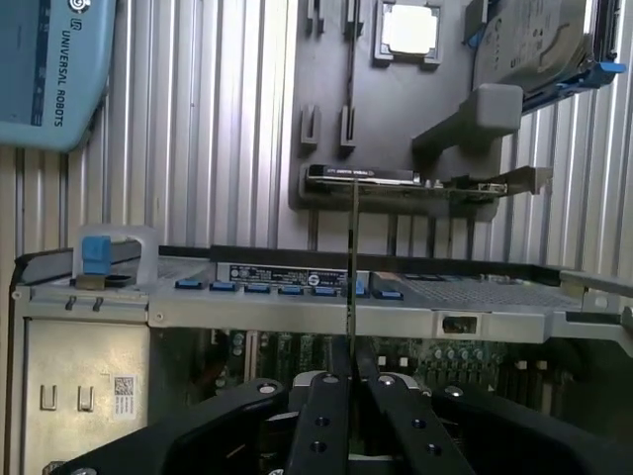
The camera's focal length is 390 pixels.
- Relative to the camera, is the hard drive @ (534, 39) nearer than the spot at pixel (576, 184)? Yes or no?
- yes
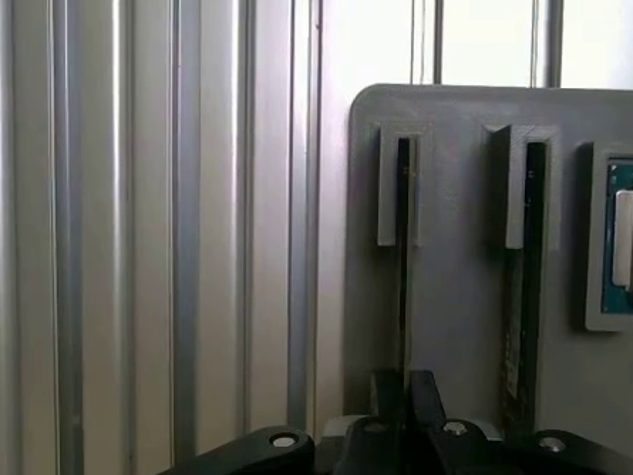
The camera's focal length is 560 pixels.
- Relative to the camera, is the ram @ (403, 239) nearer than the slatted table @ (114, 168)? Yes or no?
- yes
